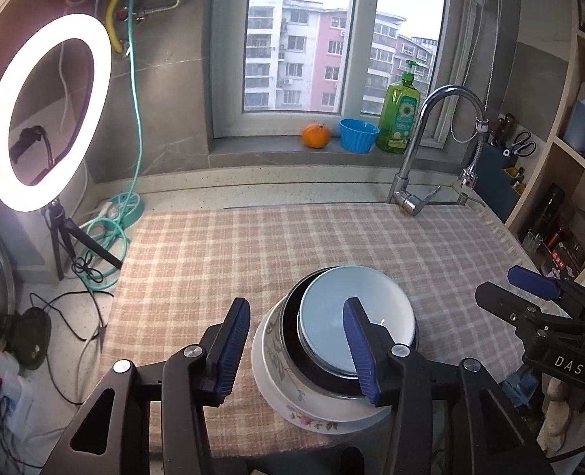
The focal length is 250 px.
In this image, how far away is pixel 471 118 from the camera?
592 millimetres

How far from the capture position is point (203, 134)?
523 millimetres

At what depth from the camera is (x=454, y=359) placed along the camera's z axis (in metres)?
0.288

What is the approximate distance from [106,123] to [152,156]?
0.159m

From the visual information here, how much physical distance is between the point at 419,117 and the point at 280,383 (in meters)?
0.514

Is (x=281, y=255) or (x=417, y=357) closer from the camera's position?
(x=417, y=357)

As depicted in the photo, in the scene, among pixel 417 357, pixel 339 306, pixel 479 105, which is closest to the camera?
pixel 417 357

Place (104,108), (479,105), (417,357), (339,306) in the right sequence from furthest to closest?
1. (104,108)
2. (479,105)
3. (339,306)
4. (417,357)

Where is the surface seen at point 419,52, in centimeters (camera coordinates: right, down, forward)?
(40.7, -60.4, 56.6)

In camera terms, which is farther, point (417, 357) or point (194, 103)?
point (194, 103)

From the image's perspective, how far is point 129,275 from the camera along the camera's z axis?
13.85 inches

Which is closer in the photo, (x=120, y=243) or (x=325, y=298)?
(x=325, y=298)

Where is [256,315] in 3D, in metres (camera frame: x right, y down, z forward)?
(-0.050, 0.109, 0.336)

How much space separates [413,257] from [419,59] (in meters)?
0.666

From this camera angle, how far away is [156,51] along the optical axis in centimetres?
35.5

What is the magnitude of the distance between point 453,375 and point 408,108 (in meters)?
0.685

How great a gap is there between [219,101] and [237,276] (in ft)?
1.582

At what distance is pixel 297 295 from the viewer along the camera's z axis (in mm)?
237

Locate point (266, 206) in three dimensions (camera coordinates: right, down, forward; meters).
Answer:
(-0.057, -0.068, 0.537)

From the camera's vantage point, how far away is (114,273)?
39.0 centimetres

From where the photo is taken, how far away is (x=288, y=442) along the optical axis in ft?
0.703

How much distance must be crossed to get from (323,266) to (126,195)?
1.655 ft

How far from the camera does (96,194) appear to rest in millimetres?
527
